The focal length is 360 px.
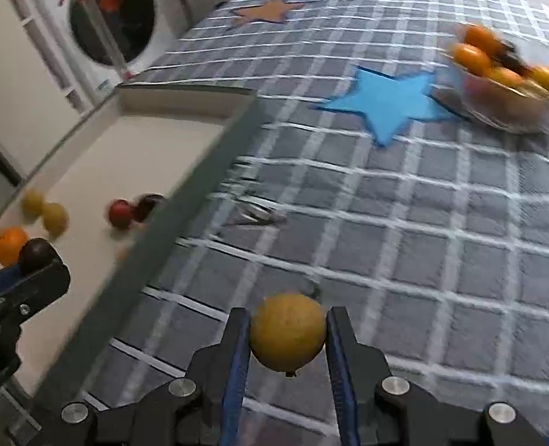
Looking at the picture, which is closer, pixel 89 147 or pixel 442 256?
pixel 442 256

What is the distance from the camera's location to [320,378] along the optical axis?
0.172 metres

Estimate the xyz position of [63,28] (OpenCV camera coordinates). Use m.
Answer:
(-0.826, -0.758, 1.074)

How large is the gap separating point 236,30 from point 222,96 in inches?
9.70

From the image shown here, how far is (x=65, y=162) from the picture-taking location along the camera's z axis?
1.135 ft

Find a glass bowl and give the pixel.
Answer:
(508, 82)

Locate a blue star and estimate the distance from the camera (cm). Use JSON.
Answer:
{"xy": [386, 100], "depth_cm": 29.6}

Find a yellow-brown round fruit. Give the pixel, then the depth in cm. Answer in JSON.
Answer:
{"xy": [288, 331], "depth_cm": 10.5}

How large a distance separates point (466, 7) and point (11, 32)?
1068 mm

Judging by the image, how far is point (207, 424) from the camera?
0.068 metres

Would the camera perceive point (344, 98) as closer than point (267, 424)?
No

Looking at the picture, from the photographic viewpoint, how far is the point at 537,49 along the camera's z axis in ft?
0.782

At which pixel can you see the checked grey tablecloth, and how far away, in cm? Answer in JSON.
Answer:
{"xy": [412, 227], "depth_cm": 21.3}

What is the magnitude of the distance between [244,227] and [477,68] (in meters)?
0.224

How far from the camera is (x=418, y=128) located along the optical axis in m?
0.266

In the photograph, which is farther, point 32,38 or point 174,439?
point 32,38

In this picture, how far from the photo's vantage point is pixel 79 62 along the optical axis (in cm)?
119.1

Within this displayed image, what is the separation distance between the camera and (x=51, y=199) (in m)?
0.328

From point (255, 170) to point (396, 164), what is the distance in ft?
0.353

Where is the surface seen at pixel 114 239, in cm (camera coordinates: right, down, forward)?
(-12.9, 1.2, 26.8)

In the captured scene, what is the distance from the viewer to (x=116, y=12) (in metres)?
1.252
